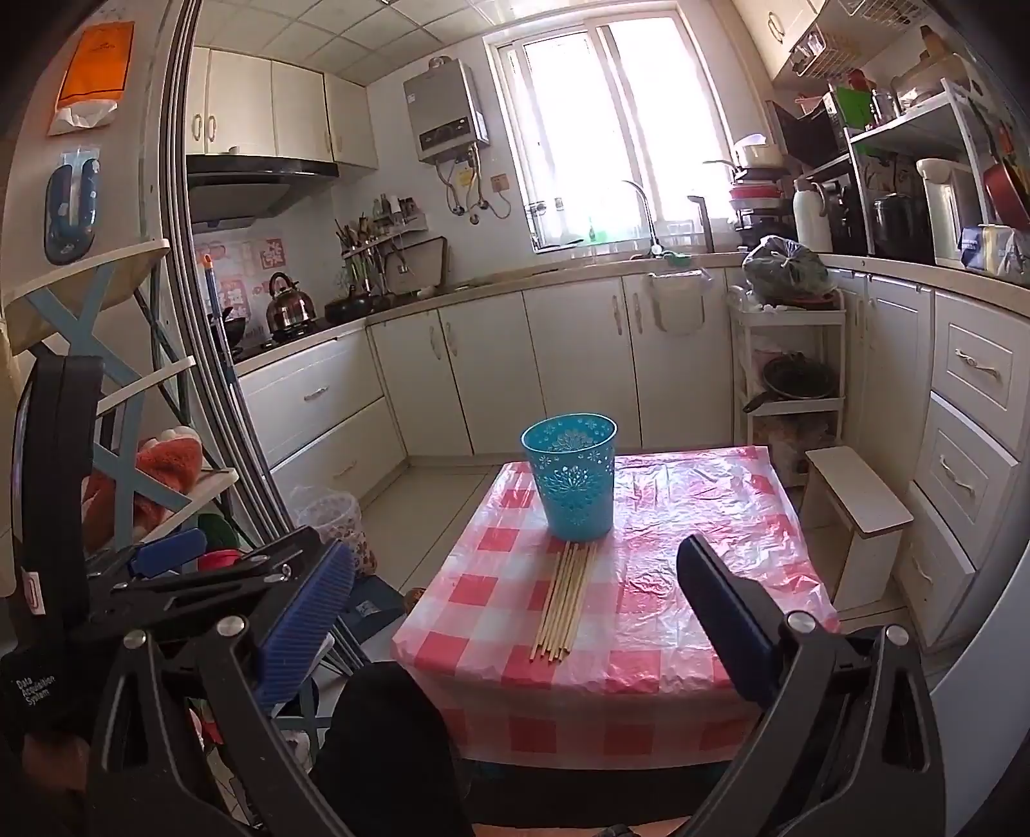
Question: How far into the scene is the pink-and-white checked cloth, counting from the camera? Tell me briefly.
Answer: Depth: 31.6 centimetres.

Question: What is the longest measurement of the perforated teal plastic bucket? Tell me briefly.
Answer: Probably 19.1 centimetres.

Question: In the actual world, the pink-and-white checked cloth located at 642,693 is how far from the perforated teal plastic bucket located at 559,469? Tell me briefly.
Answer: Around 29.6 centimetres.

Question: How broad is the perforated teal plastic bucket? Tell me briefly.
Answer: The perforated teal plastic bucket: about 11.1 centimetres.

